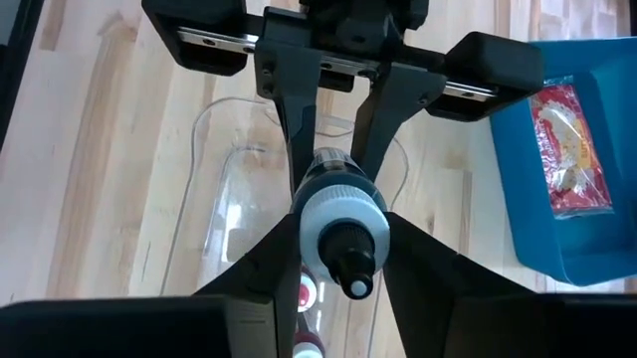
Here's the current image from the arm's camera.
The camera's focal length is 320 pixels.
What's the z-distance of the spot at pixel (301, 171) from the camera, in m? Just the number.
0.149

Which would the camera see as farther away: the spot at pixel (596, 119) or the spot at pixel (225, 92)?
spot at pixel (596, 119)

How much distance separates the camera from the spot at pixel (539, 98), in m? Just the number.
0.382

What's nearer the camera in this picture, the spot at pixel (273, 299) or the spot at pixel (351, 120)?
spot at pixel (273, 299)

How far away does the spot at pixel (120, 136) sit from the point where this was shot, in m? Just the number.
0.329

What's the length of the vector from the spot at pixel (301, 171) to the spot at pixel (273, 299), in m? Just the number.
0.093

